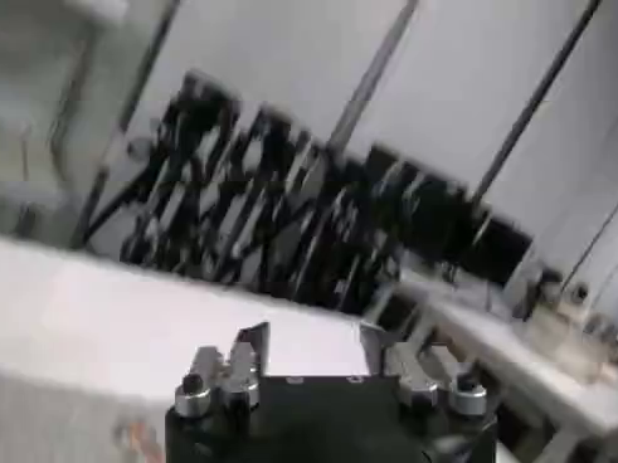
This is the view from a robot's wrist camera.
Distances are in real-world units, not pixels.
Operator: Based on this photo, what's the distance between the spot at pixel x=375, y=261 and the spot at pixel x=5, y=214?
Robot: approximately 3.7 ft
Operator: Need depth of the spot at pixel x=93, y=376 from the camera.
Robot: approximately 1.0 ft
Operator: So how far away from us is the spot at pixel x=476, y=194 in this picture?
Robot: approximately 8.7 ft
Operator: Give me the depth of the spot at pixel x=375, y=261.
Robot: approximately 5.0 ft
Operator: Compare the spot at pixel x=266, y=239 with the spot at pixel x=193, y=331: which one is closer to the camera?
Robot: the spot at pixel x=193, y=331
